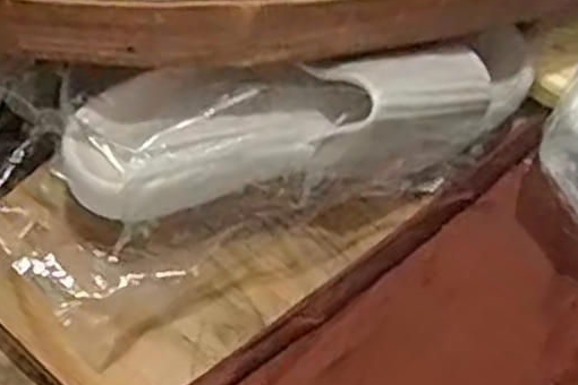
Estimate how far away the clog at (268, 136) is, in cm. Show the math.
Edges: (60, 160), (532, 73)
Real size ≈ 25.8 cm
Apparent size = √((532 − 60)² + (160 − 73)²) = 480 px
Focal length ≈ 870 px
Distance = focal length × real size / apparent size = 870 × 25.8 / 480 = 46.8 cm
